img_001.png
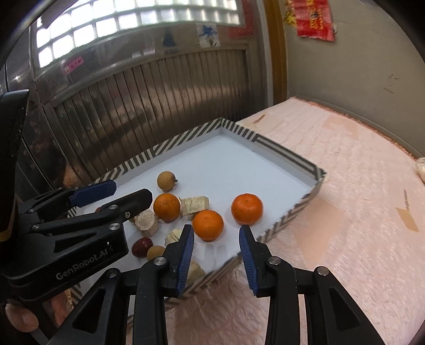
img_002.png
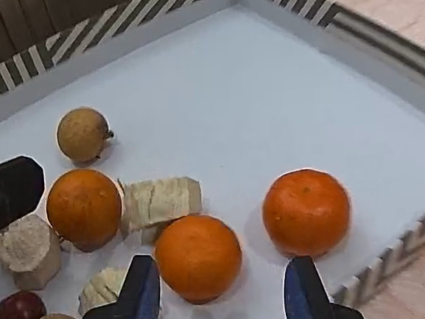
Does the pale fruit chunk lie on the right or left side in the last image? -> left
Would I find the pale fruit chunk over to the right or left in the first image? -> left
